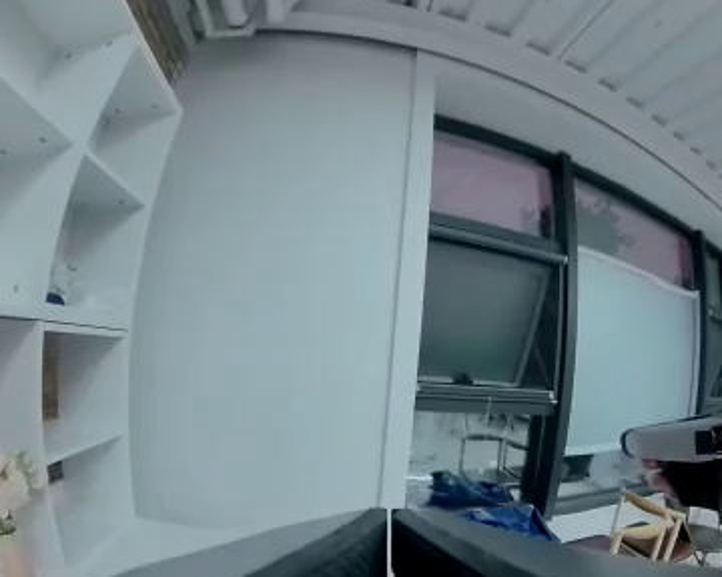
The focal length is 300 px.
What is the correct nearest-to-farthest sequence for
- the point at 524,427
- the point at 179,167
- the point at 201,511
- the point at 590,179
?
the point at 201,511 < the point at 179,167 < the point at 524,427 < the point at 590,179

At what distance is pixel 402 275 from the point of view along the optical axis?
1107mm

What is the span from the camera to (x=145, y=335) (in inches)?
38.20

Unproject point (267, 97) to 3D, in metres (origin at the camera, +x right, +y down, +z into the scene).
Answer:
(-0.393, -0.822, 1.228)

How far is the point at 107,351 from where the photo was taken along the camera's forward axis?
0.64 metres

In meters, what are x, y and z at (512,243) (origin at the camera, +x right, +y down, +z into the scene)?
(0.773, -0.259, 1.492)

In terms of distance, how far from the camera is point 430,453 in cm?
150.6

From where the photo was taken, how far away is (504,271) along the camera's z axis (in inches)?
61.51

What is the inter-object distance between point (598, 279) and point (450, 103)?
1360mm

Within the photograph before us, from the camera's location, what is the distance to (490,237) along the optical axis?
1483mm

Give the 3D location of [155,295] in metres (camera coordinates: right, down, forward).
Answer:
(-0.738, -0.004, 1.005)

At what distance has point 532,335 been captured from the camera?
1.52 meters

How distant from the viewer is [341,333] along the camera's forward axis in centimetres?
104.4

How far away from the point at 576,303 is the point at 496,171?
886mm

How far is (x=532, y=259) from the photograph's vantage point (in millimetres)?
1547

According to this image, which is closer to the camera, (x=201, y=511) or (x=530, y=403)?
(x=201, y=511)

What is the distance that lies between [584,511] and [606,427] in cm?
56.5

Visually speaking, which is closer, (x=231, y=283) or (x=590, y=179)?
(x=231, y=283)

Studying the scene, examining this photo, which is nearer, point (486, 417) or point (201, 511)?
point (201, 511)

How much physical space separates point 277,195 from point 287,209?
0.229 ft

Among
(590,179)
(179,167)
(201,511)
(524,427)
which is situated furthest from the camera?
(590,179)

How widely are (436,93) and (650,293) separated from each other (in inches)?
77.25

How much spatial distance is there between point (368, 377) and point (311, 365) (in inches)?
7.87
